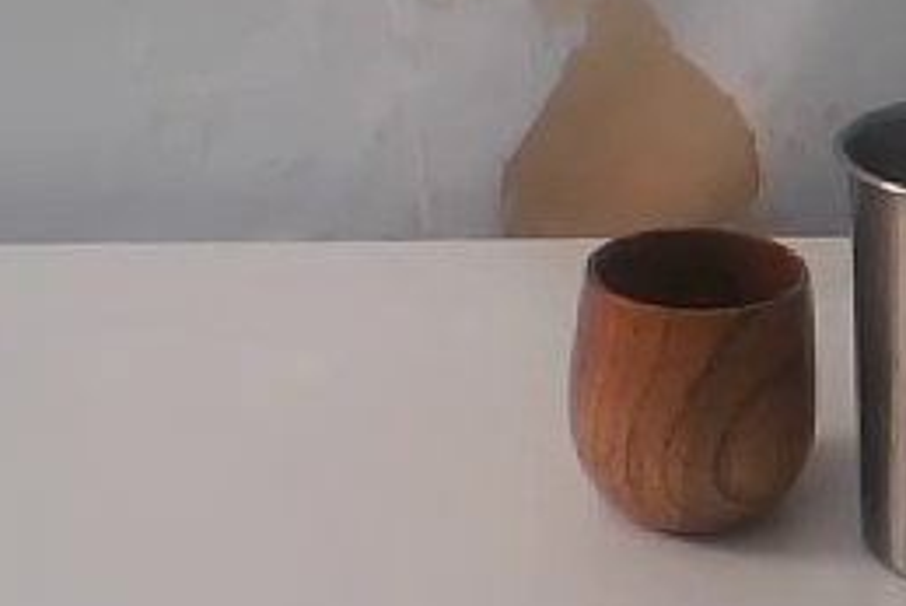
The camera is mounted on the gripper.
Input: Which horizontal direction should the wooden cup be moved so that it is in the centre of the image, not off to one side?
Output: left
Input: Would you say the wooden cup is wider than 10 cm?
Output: nope
